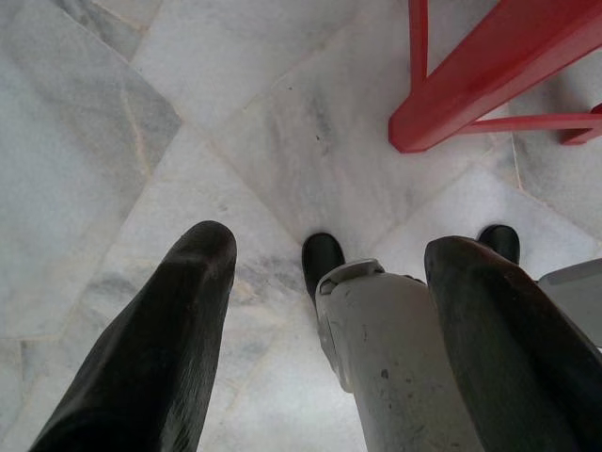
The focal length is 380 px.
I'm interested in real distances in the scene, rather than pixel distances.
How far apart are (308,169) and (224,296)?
557 mm

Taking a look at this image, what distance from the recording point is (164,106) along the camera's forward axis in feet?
2.097

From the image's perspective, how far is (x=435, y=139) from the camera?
55.6 centimetres

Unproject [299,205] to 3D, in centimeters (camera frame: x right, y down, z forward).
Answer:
(0.1, -3.3, 64.2)

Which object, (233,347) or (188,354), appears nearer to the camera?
(188,354)

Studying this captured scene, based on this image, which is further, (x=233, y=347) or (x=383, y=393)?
(x=233, y=347)

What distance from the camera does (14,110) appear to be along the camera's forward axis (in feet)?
2.125

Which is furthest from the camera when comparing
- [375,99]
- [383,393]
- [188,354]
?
[375,99]

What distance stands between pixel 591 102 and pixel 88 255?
2.923 feet

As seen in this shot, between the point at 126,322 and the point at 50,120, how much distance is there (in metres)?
0.730

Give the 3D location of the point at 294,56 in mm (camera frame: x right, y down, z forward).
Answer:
(-6, -281, 632)

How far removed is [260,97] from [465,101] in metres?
0.337

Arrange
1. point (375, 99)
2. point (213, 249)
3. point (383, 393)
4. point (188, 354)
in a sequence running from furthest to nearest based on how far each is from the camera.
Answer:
point (375, 99)
point (383, 393)
point (213, 249)
point (188, 354)

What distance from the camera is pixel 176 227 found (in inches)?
25.50

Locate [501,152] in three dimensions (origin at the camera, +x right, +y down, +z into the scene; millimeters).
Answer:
(341, -123, 634)

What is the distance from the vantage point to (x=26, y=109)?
647 millimetres

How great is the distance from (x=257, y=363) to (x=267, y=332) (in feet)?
0.182

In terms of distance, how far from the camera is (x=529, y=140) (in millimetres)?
633

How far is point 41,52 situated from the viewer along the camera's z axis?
25.28 inches

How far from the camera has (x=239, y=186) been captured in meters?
0.642

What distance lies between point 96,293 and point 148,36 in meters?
0.445

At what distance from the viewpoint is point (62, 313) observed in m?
0.663

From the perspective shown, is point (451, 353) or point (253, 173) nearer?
point (451, 353)
